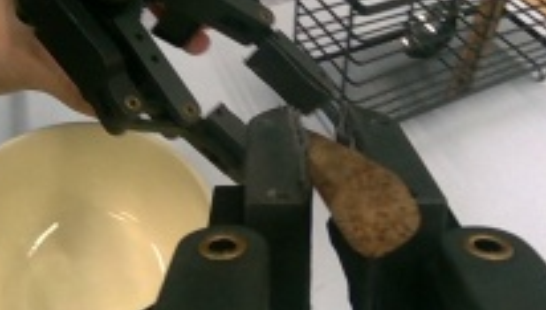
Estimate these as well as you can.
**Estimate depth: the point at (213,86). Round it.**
45 centimetres

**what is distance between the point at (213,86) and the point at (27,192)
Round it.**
20 centimetres

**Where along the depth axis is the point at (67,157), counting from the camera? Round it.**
29 centimetres

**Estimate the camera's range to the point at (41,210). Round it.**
29 centimetres

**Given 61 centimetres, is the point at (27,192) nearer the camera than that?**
yes

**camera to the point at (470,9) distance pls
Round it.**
43 centimetres

